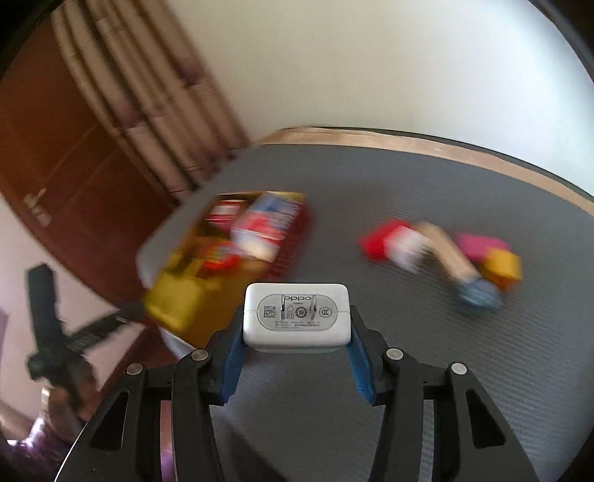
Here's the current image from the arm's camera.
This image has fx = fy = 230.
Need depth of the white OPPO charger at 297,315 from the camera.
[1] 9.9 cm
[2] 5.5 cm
1
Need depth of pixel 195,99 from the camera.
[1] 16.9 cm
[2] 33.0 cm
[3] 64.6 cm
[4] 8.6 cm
3
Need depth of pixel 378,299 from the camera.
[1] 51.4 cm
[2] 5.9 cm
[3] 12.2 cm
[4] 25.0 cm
4
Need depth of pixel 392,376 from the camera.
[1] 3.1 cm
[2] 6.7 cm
2
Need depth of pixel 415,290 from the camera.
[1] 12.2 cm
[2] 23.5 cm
2
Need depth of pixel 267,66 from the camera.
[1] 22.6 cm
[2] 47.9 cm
2
